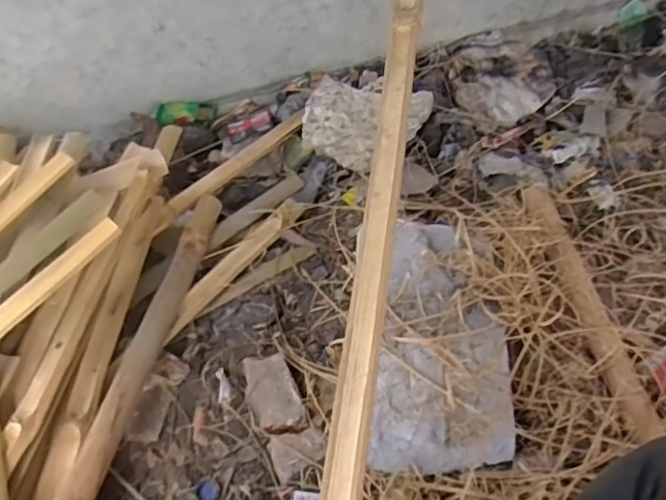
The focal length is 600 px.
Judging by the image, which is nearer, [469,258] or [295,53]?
[469,258]

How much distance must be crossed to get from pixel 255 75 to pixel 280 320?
52.5 centimetres

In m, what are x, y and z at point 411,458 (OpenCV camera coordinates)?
(0.093, 0.247, 0.715)

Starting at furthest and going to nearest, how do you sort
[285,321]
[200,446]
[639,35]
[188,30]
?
[639,35] → [188,30] → [285,321] → [200,446]

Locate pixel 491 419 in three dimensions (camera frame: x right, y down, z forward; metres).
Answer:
(0.188, 0.201, 0.717)

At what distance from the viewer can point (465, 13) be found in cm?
117.9

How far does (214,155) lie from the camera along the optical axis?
1155 millimetres

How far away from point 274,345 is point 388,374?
0.716 ft

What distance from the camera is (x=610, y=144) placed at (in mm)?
1101

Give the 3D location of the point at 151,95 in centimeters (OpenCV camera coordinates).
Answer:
(-34.1, -29.0, 113.1)

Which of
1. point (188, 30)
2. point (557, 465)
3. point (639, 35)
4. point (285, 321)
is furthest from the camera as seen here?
point (639, 35)

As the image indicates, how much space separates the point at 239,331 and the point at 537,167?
0.590m

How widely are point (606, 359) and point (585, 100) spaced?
0.612 meters

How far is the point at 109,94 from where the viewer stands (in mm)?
1126

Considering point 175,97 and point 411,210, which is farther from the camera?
point 175,97

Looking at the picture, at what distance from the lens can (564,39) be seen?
129.4 centimetres

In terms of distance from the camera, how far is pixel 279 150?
3.689 feet

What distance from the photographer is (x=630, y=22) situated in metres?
1.281

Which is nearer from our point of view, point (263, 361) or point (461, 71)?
point (263, 361)

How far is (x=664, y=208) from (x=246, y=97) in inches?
30.77

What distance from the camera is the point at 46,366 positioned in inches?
29.85

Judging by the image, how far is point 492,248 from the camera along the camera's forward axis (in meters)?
0.850

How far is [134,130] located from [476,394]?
805 mm
